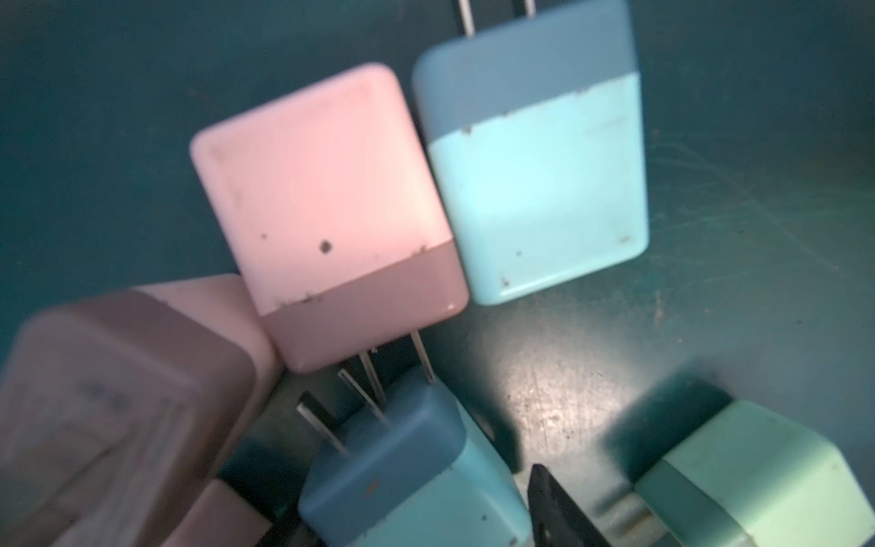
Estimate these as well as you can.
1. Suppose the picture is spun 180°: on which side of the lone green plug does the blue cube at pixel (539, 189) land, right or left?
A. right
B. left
A.
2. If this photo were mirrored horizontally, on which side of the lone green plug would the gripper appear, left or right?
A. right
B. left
A.
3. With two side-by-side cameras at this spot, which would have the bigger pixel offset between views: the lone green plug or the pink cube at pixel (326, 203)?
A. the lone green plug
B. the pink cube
B.
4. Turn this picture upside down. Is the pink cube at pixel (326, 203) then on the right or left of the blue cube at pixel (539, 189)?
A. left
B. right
B.
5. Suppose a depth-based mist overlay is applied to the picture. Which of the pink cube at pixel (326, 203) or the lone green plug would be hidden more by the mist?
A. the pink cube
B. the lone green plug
B.
